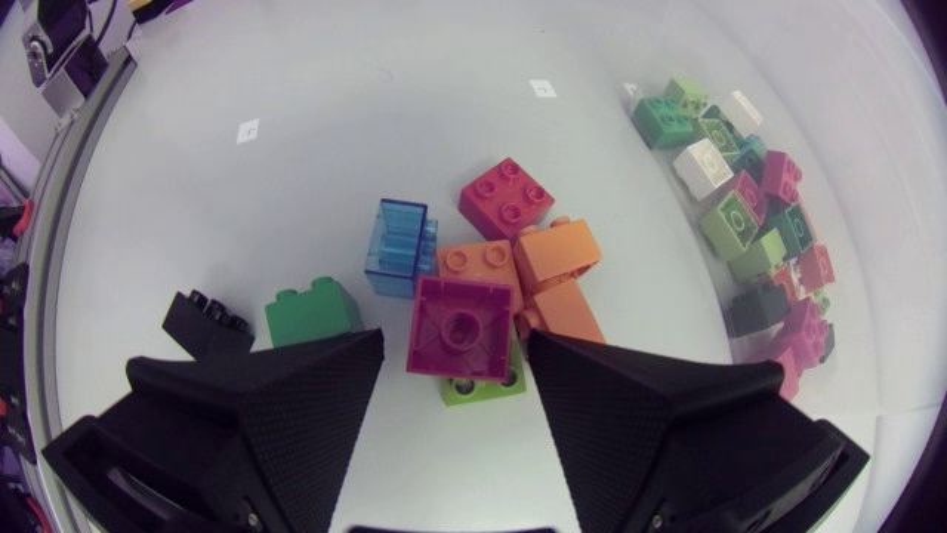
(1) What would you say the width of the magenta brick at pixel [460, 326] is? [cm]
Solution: 3.1 cm
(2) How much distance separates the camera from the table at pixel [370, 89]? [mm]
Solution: 195 mm
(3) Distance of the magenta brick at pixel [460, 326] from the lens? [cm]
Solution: 10.9 cm
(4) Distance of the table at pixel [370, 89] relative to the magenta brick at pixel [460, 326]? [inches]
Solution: 6.5 in
